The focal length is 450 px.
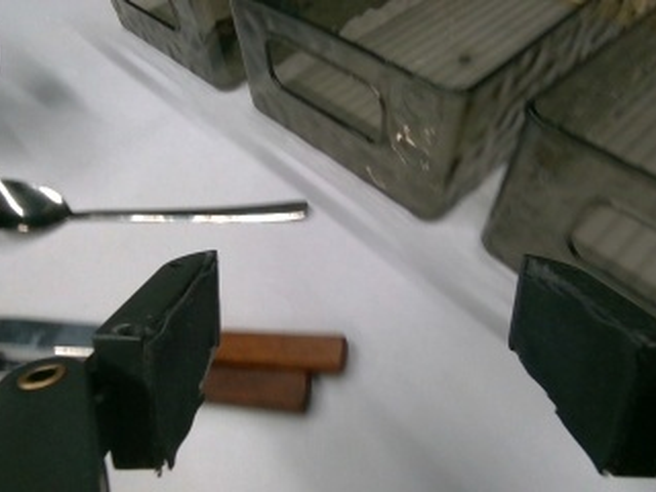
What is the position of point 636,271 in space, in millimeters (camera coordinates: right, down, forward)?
(137, 11, 198)

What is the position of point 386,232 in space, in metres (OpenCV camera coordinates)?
(0.029, -0.007, 0.221)

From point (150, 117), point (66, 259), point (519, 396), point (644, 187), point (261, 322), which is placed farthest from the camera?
point (150, 117)

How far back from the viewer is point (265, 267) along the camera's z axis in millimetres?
214

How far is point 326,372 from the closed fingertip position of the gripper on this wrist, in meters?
0.08

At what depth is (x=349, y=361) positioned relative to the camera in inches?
7.23

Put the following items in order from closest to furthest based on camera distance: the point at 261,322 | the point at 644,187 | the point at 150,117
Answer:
the point at 644,187
the point at 261,322
the point at 150,117

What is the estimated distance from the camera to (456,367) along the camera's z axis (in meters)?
0.18

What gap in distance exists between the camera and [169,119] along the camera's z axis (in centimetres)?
28.9

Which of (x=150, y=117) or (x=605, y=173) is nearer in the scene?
(x=605, y=173)

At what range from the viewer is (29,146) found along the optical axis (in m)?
0.28

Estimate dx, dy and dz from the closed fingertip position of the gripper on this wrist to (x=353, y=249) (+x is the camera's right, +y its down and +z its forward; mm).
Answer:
(5, -5, 103)

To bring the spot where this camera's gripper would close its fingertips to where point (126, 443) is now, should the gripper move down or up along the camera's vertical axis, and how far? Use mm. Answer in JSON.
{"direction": "down", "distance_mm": 23}

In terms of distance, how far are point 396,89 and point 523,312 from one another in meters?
0.12

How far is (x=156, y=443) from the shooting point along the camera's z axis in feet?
0.22

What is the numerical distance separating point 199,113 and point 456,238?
18.3 centimetres

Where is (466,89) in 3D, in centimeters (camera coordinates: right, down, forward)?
(5.1, -5.8, 16.4)

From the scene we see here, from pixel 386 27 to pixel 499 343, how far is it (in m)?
0.26

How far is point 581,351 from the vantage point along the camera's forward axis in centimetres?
7.6

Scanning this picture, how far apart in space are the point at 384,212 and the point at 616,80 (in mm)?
124

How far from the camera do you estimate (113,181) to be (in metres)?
0.26

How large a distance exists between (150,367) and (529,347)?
0.238 feet

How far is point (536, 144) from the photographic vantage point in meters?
0.15

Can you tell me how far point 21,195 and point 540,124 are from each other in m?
0.25

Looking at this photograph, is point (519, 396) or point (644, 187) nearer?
point (644, 187)

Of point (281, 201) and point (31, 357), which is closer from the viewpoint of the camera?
point (31, 357)

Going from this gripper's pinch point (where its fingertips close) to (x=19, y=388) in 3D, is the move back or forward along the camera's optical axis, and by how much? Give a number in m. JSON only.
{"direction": "back", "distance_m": 0.054}
